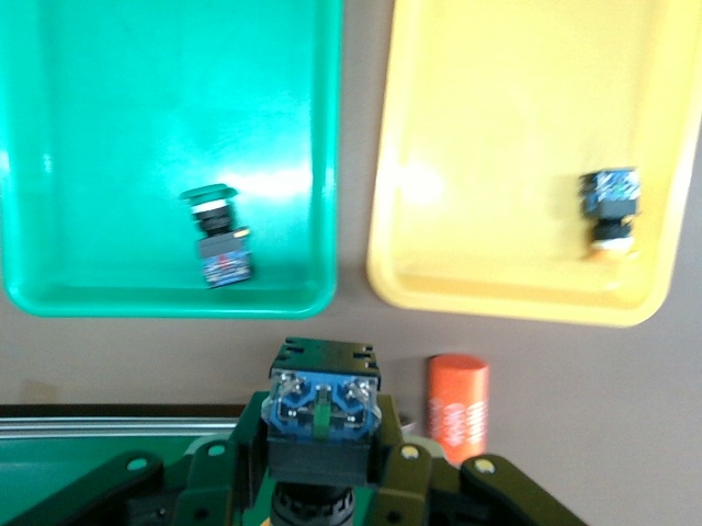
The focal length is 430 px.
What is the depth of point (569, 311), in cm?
36.8
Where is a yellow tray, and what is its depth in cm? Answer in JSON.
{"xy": [516, 98], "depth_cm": 36.4}
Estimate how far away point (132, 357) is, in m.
0.359
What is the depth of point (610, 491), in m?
0.416
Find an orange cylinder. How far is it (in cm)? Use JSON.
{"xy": [459, 377], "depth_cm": 34.6}
